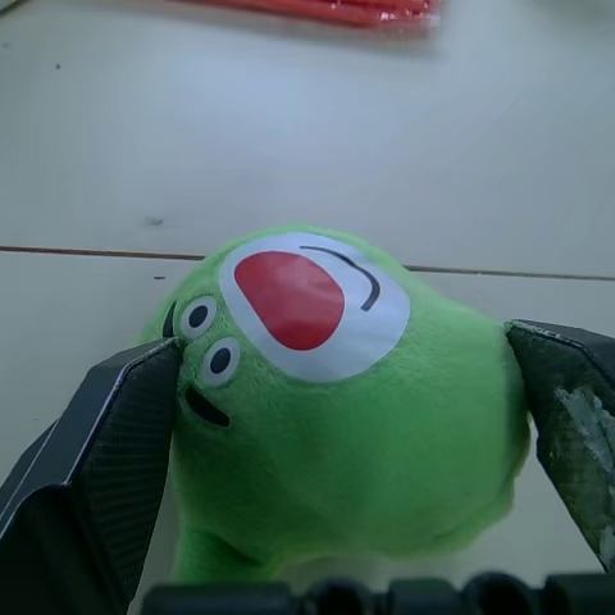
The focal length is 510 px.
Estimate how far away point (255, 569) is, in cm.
9.3
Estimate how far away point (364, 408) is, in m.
0.084
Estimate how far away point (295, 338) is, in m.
0.091
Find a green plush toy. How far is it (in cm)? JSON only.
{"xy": [338, 410], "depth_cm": 8.4}
